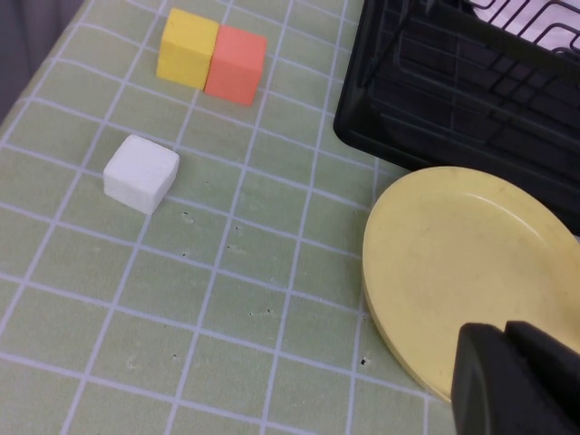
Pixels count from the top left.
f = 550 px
Query: Seen in the photo, is the plate at (462, 248) positioned left or right of the orange block at (236, 67)?
Result: right
Query: From what you can see, is the orange block at (236, 67) too wide to fit between fingers opened to 2 inches? Yes or no?
Result: no
Query: Is the white cube at (140, 174) too big across to fit between gripper fingers set to 0.6 inches? Yes or no?
Result: yes
Query: Horizontally in the photo, is the path from the white cube at (140, 174) to the plate at (462, 248) to the right or to the left?
Result: right
Query: In the picture, would the plate at (462, 248) be moved right or left to get to the yellow block at (188, 40)?
Result: left
Query: In the image, is the white cube at (140, 174) up or down from the orange block at (236, 67)?
Result: down
Query: To get to the plate at (462, 248), does the orange block at (236, 67) need to travel up or down in the frame?
Result: down
Query: Assuming the yellow block at (188, 40) stays put, should the plate at (462, 248) be carried down or up in the picture to reach it?
Result: up
